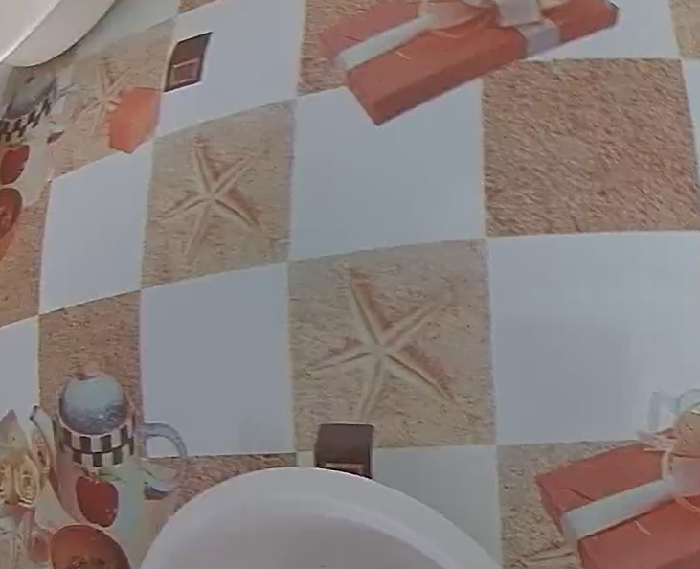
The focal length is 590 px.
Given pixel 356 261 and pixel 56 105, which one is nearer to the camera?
pixel 356 261

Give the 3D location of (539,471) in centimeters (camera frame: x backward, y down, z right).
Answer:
(-17.9, 6.1, 6.1)

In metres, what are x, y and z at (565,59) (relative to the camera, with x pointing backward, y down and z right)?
(-0.201, -0.087, 0.073)

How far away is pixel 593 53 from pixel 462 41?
0.162 ft

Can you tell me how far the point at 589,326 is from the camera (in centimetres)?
18.2

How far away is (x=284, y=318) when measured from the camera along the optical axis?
21.8cm

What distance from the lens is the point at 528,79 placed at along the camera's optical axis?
0.669 ft

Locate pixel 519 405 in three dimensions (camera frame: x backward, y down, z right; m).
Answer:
(-0.185, 0.039, 0.055)

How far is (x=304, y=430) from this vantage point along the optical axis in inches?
8.23

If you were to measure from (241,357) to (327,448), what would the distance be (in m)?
0.048

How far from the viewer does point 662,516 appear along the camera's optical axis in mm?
163

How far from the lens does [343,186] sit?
219 mm

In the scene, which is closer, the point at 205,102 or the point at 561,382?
the point at 561,382

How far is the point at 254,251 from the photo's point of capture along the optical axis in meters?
0.227

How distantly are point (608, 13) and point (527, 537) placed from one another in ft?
0.650

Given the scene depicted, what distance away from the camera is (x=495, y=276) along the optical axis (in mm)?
195

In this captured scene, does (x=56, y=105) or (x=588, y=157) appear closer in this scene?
(x=588, y=157)

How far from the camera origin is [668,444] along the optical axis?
0.547ft

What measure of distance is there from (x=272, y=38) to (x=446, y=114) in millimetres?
91

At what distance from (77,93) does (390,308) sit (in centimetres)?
22.1

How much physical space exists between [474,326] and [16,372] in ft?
0.753
